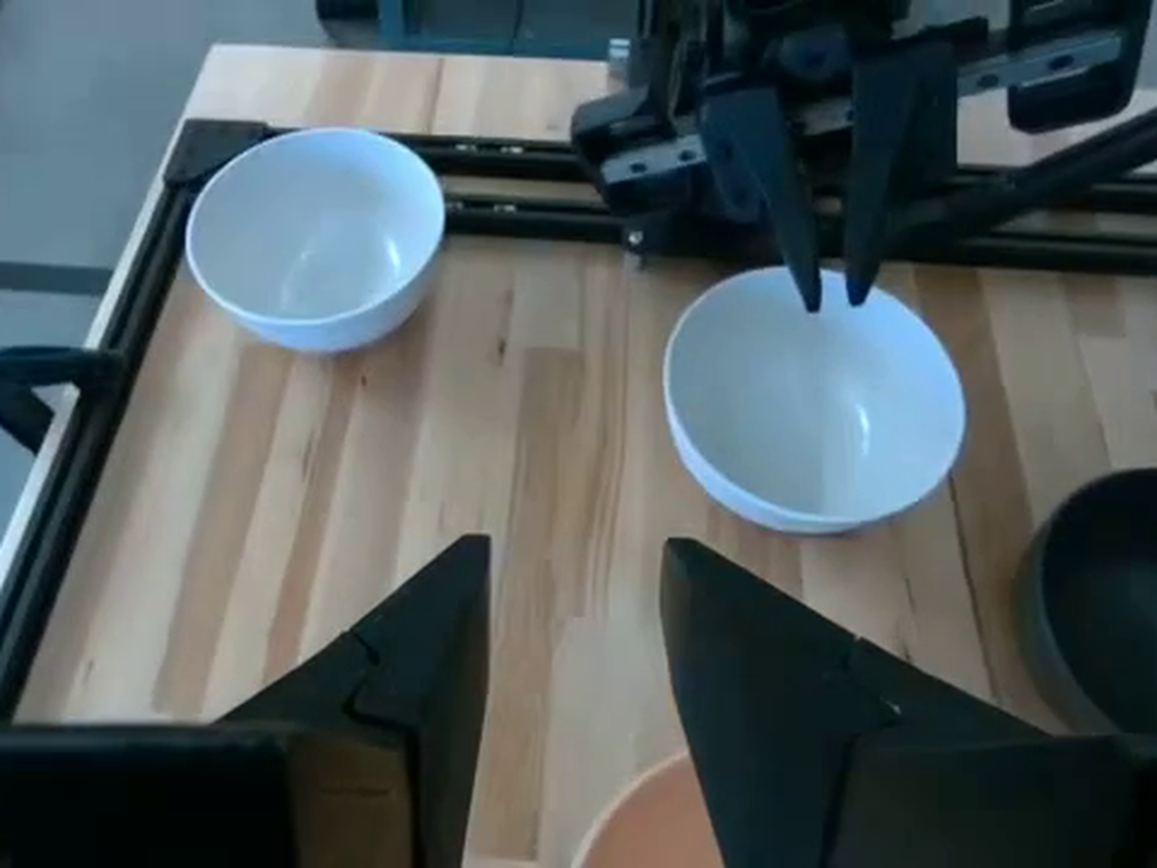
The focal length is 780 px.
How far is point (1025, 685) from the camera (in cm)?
40.3
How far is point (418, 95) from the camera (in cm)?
60.5
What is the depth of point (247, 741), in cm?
3.5
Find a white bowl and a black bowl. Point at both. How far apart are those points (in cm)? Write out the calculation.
White bowl: pixel (811, 396), depth ≈ 46.4 cm
Black bowl: pixel (1153, 565), depth ≈ 40.0 cm
Offset across the image ≈ 18.0 cm
Depth offset = 46.4 - 40.0 = 6.4 cm
Total distance = √(offset across the image² + depth offset²) = √(18.0² + 6.4²) = 19.1 cm
